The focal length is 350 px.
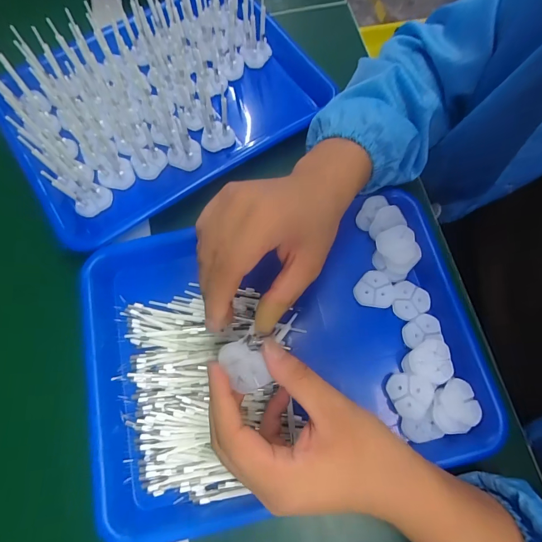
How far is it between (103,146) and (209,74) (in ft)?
0.493

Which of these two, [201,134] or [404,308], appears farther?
[201,134]

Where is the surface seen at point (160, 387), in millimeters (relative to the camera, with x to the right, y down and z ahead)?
(-96, 101, 301)

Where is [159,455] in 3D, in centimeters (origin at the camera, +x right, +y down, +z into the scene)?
(-9.0, 14.8, 27.8)

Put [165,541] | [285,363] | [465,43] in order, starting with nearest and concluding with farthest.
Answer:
[285,363]
[165,541]
[465,43]

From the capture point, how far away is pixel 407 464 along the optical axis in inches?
8.47

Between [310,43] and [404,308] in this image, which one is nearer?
[404,308]

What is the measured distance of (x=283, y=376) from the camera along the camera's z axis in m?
0.216

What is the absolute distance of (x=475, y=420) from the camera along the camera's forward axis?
28.3 centimetres

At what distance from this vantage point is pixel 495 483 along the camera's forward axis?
24.8 cm

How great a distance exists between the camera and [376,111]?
0.995ft

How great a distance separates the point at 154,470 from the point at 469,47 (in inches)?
17.37

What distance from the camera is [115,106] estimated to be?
0.385m

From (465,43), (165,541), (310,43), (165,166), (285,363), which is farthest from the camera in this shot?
(310,43)

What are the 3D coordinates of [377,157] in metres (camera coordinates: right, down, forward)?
(0.094, -0.101, 0.307)

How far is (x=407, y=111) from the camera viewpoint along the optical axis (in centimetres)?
31.0

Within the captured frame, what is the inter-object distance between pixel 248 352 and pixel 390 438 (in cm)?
10.8

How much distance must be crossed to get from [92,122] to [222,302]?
28.4cm

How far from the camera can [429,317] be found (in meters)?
0.324

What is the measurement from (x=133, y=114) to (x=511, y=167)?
1.223 ft

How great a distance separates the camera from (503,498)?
24.3cm

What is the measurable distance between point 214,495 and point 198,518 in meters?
0.019
